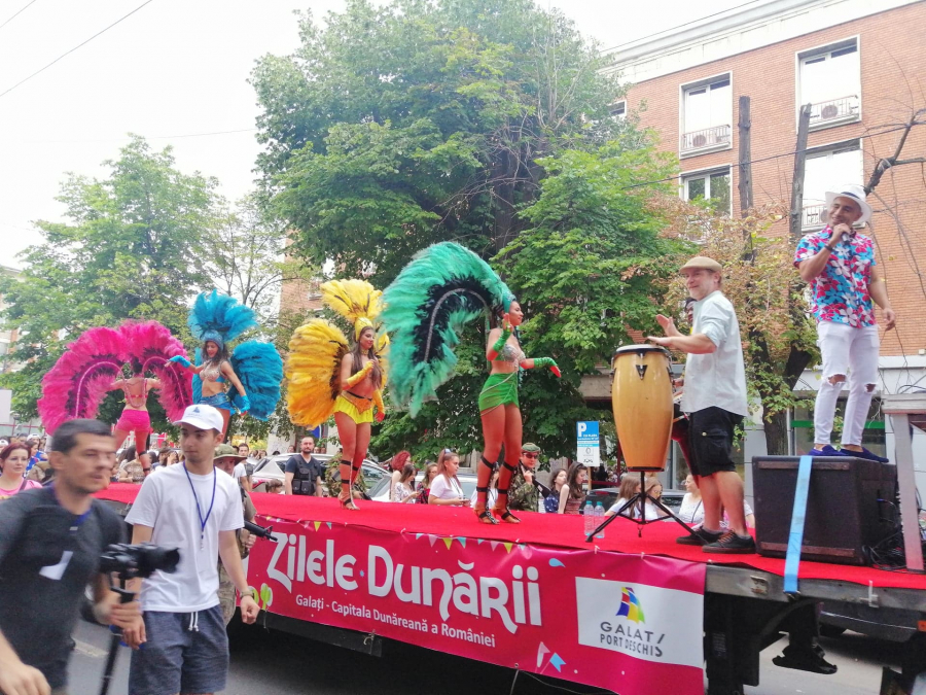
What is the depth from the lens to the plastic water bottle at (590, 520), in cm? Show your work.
Edge pixels: (587, 500), (589, 535)
Real size parallel to the image plane ≈ 23.1 cm
Size in the image = √((589 - 587)² + (535 - 500)²) = 35 px
Focal length ≈ 770 px
Distance = focal length × real size / size in the image = 770 × 23.1 / 35 = 508.2 cm
